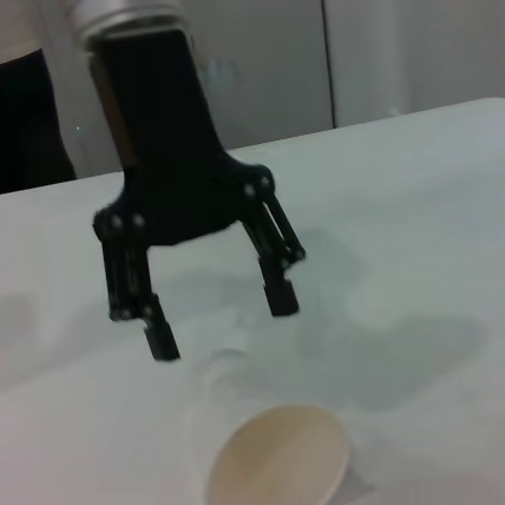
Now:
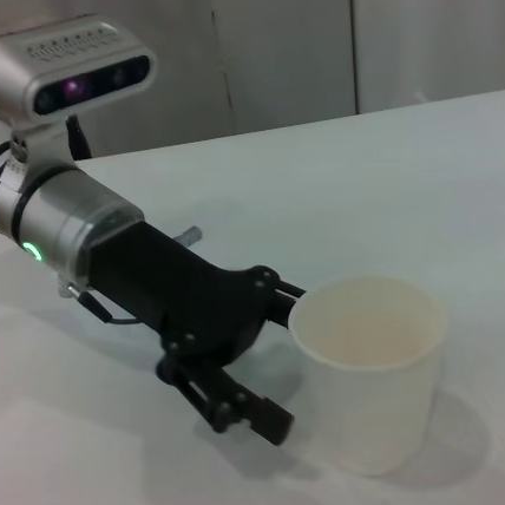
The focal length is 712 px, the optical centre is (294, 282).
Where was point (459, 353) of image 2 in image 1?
[437, 346]
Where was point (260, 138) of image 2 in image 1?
[240, 154]
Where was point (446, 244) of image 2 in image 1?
[422, 246]
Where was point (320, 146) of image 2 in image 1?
[298, 160]
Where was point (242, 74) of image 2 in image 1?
[221, 97]
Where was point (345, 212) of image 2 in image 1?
[324, 221]
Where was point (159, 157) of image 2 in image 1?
hidden
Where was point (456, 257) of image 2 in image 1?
[432, 258]
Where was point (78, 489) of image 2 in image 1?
[77, 489]
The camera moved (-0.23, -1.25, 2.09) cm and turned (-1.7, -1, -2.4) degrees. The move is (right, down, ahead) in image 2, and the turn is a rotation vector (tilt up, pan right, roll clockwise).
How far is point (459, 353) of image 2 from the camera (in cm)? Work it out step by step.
Match in image 1: (437, 346)
Lens distortion: small
With the camera's turn undone = (437, 346) rotated by (1.7, 1, 2.4) degrees = (447, 331)
Parallax in y = 331 - 353 = -22 px
Pixels from centre = 331 - 282 = 49 px
Depth = (focal length * move down - pixels from centre * move ahead) / parallax = (712 * (-1.25) - 49 * 2.09) / (-22) = (-890 - 102.41) / (-22) = -992.41 / (-22) = 45.1 cm
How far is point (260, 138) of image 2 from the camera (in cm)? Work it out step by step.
Match in image 1: (240, 154)
Lens distortion: small
With the camera's turn undone = (240, 154) rotated by (1.7, 1, 2.4) degrees = (258, 130)
Parallax in y = 130 - 138 = -8 px, too small to triangulate
Depth by eye: about 75.4 cm
